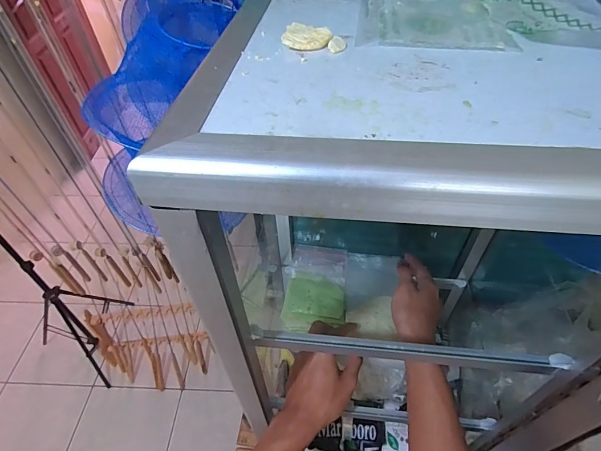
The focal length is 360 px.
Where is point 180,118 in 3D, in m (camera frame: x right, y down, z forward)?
(-0.069, -0.061, 0.206)

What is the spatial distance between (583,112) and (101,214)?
1.230 metres

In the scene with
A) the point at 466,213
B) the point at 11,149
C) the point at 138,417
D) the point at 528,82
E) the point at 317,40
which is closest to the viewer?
the point at 466,213

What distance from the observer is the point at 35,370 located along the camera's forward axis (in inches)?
62.18

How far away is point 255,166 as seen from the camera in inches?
7.02

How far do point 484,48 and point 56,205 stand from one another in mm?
1164

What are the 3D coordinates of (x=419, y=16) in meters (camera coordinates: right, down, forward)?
(0.100, -0.175, 0.303)

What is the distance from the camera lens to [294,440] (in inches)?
16.81

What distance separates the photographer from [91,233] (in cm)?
115.6

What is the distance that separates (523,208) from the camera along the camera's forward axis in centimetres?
17.0

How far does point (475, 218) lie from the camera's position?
0.179m

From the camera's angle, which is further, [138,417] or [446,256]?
[138,417]

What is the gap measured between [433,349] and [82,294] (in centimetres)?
135.4

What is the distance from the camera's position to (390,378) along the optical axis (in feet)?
2.137

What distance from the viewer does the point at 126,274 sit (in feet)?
4.400

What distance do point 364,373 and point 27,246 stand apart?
1.103 meters

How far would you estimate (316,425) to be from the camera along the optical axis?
1.442 ft

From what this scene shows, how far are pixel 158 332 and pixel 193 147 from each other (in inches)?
60.26

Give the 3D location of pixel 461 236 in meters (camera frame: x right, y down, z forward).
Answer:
(0.304, 0.020, 0.682)

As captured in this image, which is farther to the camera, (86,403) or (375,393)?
(86,403)

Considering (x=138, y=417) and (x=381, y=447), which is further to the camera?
(x=138, y=417)

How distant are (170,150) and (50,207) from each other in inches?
43.15

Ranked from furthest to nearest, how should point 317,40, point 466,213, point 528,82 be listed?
point 317,40, point 528,82, point 466,213
